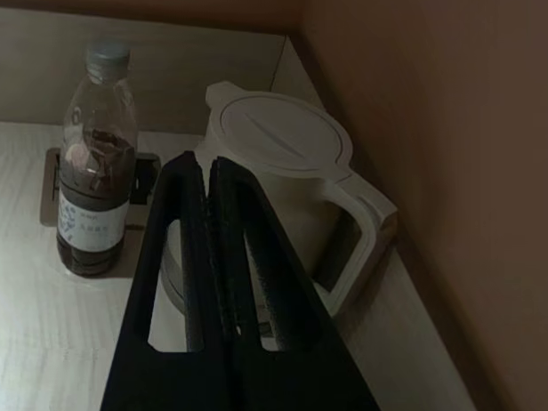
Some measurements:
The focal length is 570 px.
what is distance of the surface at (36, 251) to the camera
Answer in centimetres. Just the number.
53.3

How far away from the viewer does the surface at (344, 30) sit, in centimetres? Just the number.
56.6

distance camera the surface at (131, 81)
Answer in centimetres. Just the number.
66.1

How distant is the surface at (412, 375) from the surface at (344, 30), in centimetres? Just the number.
32.1

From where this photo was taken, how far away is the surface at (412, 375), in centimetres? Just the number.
42.0

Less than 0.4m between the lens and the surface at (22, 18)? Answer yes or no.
no

